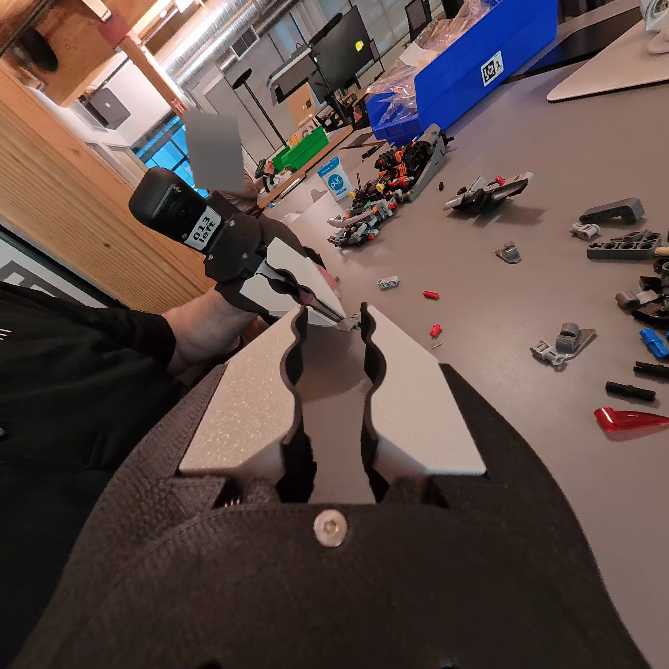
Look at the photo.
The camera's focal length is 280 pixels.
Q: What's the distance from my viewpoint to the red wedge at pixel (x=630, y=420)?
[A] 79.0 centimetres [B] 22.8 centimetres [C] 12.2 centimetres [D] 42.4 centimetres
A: [C] 12.2 centimetres
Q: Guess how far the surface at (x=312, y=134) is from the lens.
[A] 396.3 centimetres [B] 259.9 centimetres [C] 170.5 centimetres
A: [C] 170.5 centimetres
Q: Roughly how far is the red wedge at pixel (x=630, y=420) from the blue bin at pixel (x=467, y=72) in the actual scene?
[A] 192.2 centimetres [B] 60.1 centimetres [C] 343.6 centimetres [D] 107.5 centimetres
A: [B] 60.1 centimetres
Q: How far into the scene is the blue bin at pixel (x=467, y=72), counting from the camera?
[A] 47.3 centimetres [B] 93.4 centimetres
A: [A] 47.3 centimetres
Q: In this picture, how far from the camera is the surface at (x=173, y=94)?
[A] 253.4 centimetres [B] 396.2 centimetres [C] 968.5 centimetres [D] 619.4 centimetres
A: [B] 396.2 centimetres
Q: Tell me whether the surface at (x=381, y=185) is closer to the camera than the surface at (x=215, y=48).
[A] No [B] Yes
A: [B] Yes
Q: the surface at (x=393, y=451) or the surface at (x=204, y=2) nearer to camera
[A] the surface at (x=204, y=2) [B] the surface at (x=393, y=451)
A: [B] the surface at (x=393, y=451)
